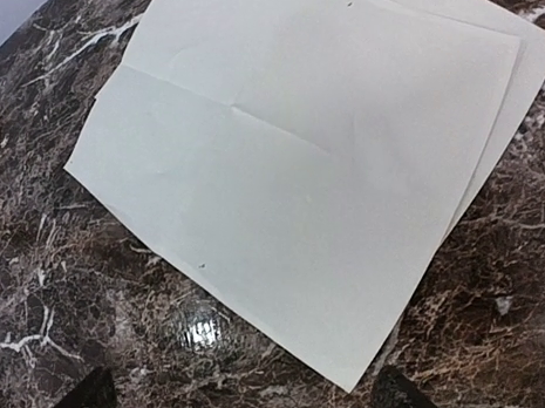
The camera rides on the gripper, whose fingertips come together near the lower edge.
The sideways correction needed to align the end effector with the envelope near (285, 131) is 0.022 m to the right.
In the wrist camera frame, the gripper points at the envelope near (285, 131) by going up.
